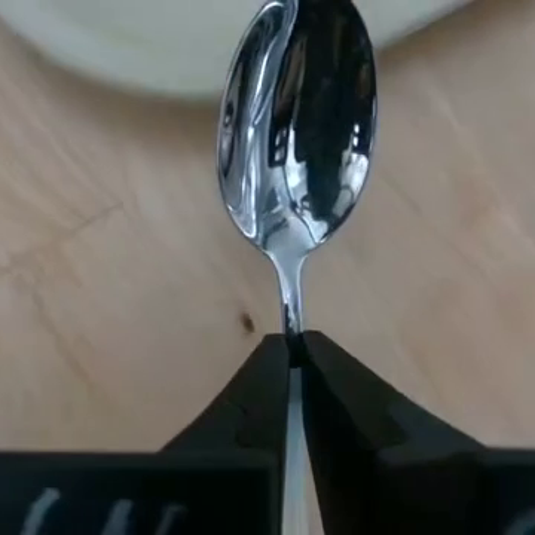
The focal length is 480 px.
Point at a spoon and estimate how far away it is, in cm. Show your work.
Pixel: (299, 106)
Edges: (218, 164), (361, 188)
Span in pixels = √((361 - 218)² + (188 - 164)²) = 145 px
Actual span ≈ 3.2 cm
Depth = focal length · actual span / span in pixels = 480 · 3.2 / 145 = 10.6 cm
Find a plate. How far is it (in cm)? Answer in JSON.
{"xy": [153, 45], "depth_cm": 11.9}
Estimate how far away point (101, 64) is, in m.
0.12
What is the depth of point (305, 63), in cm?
10.1
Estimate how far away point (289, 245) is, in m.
0.11
